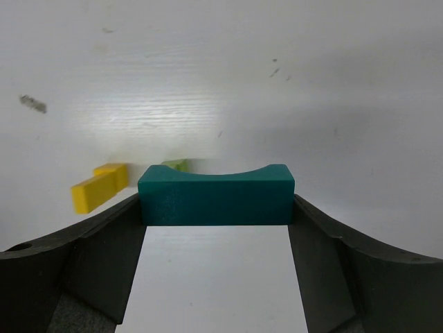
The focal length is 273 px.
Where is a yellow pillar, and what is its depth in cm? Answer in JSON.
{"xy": [98, 188], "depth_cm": 24.7}
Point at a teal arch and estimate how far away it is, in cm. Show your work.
Location: (216, 201)
Endpoints: (139, 196), (294, 195)
Size in the image = sqrt((294 - 139)^2 + (196 - 195)^2) = 155 px
Actual size: about 7.5 cm
Depth = focal length * actual size / size in the image = 273 * 7.5 / 155 = 13.2 cm
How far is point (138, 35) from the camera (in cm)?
26.6
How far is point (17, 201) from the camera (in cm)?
31.8
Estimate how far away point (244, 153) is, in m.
0.28
